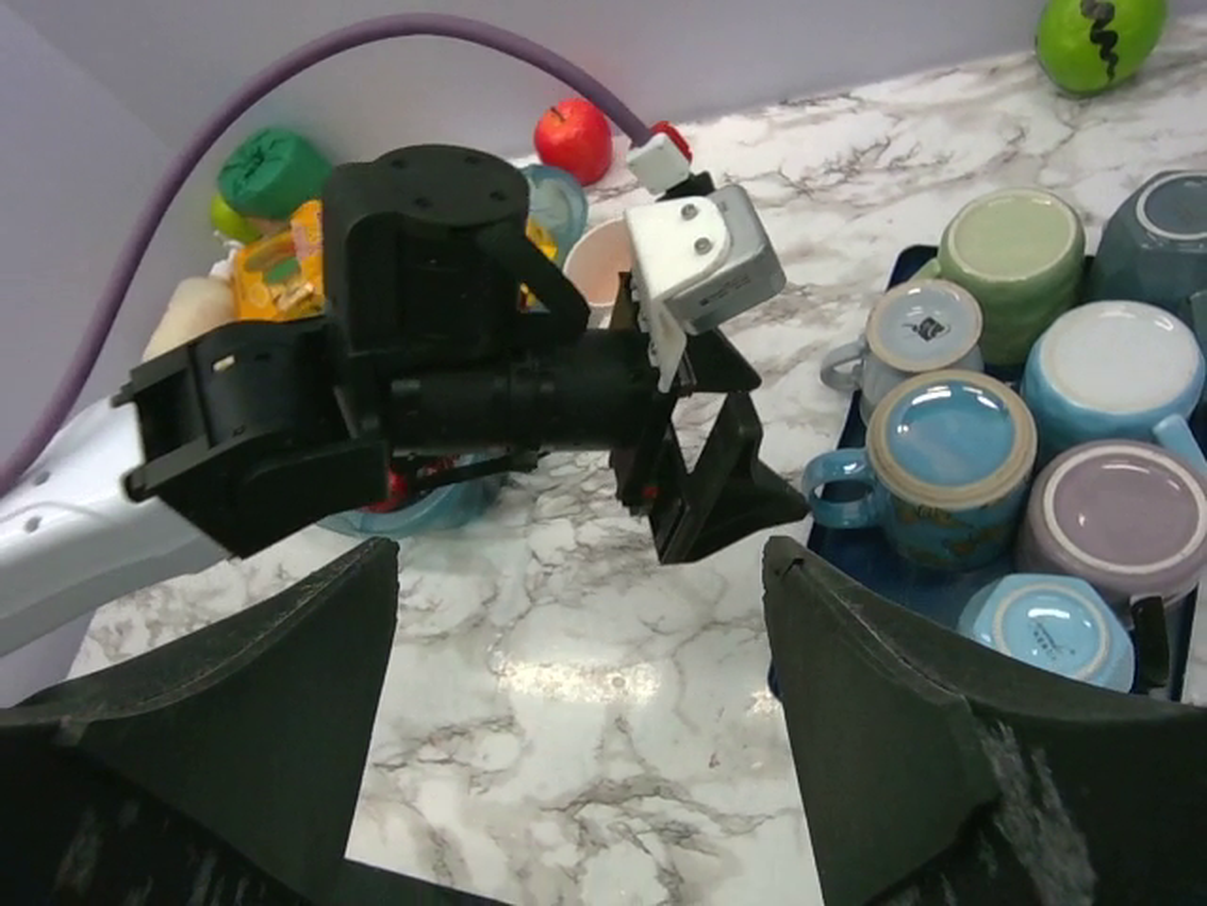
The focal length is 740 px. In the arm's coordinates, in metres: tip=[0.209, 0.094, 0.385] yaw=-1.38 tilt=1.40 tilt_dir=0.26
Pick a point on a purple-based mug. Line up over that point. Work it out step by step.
Purple-based mug: pixel (1117, 508)
Where the gripper would land: (835, 765)
Gap right in the picture ≈ 0.168 m
Gap up in the picture ≈ 0.102 m
Picture right, in the arm's axes = (cos(yaw), sin(yaw)) = (cos(-1.38), sin(-1.38)) = (0.190, -0.982)
Picture up, in the arm's axes = (-sin(yaw), cos(yaw)) = (0.982, 0.190)
Move = gap right × picture right + gap up × picture up = 0.168 × (0.190, -0.982) + 0.102 × (0.982, 0.190) = (0.132, -0.146) m
New position = tip + move = (0.209, 0.094) + (0.132, -0.146) = (0.341, -0.052) m
Length of the move = √(0.132² + (-0.146)²) = 0.197 m
Lined up to begin with (within 0.02 m)? 0.197 ≥ 0.02, so no
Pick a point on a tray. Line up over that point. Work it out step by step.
Tray: pixel (860, 552)
Where the gripper would land: (835, 765)
Gap right in the picture ≈ 0.038 m
Gap up in the picture ≈ 0.131 m
Picture right, in the arm's axes = (cos(yaw), sin(yaw)) = (cos(-1.38), sin(-1.38)) = (0.190, -0.982)
Picture up, in the arm's axes = (-sin(yaw), cos(yaw)) = (0.982, 0.190)
Move = gap right × picture right + gap up × picture up = 0.038 × (0.190, -0.982) + 0.131 × (0.982, 0.190) = (0.136, -0.012) m
New position = tip + move = (0.209, 0.094) + (0.136, -0.012) = (0.345, 0.082) m
Length of the move = √(0.136² + (-0.012)²) = 0.137 m
Lined up to begin with (within 0.02 m)? 0.137 ≥ 0.02, so no
